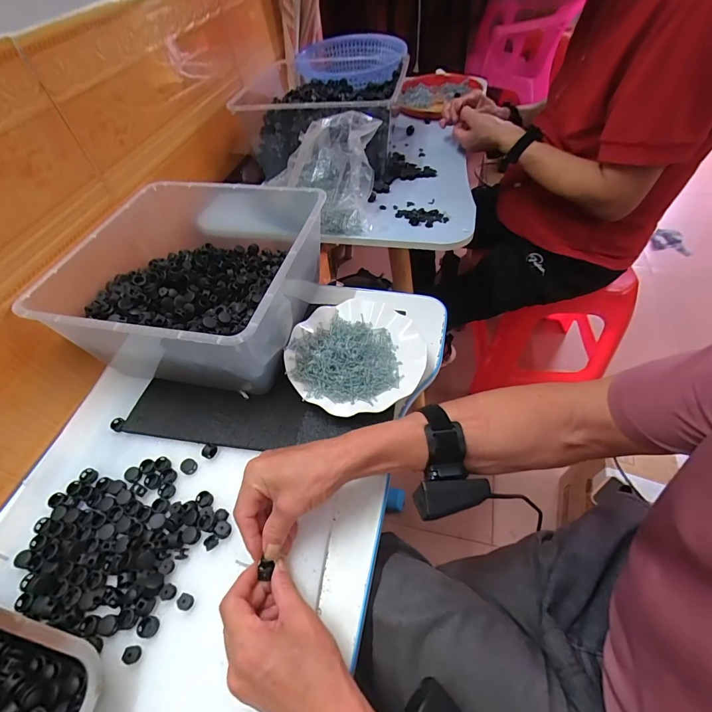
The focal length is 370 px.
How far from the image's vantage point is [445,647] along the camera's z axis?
35.7 cm

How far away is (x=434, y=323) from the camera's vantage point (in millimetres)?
564

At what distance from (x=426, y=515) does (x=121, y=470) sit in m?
0.362

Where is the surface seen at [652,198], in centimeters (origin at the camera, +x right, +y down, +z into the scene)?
(49.7, -26.5, 62.4)

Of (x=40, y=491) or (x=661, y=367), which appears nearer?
(x=661, y=367)

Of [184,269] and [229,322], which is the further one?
[184,269]

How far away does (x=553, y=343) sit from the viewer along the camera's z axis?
4.378ft

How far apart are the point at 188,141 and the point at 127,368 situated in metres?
0.468

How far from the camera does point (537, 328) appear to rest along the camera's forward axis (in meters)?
1.332

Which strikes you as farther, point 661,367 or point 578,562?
point 578,562

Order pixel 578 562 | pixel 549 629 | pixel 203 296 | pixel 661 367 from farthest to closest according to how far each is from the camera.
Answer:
pixel 203 296 → pixel 578 562 → pixel 549 629 → pixel 661 367

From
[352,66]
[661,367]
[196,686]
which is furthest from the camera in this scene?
[352,66]

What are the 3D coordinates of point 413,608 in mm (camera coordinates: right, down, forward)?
(57, 252, 371)

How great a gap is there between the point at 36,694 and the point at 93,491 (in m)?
0.179

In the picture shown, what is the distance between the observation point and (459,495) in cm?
35.2

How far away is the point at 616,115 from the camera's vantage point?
542 millimetres

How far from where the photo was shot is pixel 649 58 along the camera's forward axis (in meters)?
0.484

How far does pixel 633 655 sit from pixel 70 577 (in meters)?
0.528

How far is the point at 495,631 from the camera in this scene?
0.376m

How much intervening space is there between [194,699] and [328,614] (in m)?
0.128

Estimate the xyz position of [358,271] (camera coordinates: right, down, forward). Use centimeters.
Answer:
(1.3, -38.1, 167.4)

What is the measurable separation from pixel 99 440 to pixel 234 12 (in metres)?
0.887

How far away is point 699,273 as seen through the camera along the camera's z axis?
4.947 ft
